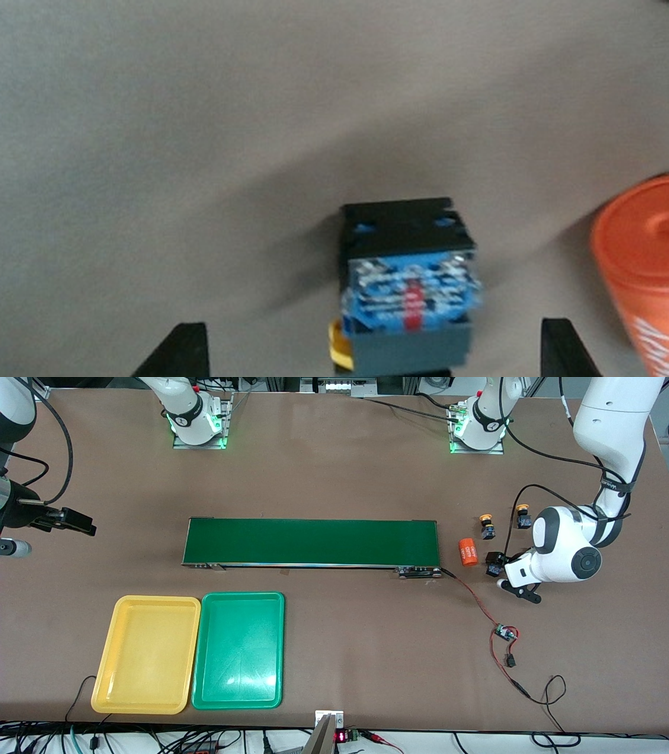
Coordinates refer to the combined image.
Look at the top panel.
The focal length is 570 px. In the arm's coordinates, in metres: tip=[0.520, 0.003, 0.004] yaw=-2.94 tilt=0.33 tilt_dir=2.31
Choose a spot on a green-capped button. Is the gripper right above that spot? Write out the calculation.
Green-capped button: at (407, 326)
Going straight down, the gripper lands at: (378, 332)
Error right in the picture ≈ 0.006 m
Error up in the picture ≈ 0.014 m
Picture right, in the arm's axes = (cos(yaw), sin(yaw)) = (cos(-2.94), sin(-2.94)) = (-0.980, -0.200)
Picture up, in the arm's axes = (-sin(yaw), cos(yaw)) = (0.200, -0.980)
Move = error right · picture right + error up · picture up = 0.006 · (-0.980, -0.200) + 0.014 · (0.200, -0.980) = (-0.003, -0.015) m
Target = tip + move = (0.520, 0.003) + (-0.003, -0.015) = (0.517, -0.012) m
Distance to move = √((-0.003)² + (-0.015)²) = 0.015 m
Lined up (within 0.02 m)? 0.015 < 0.02, so yes
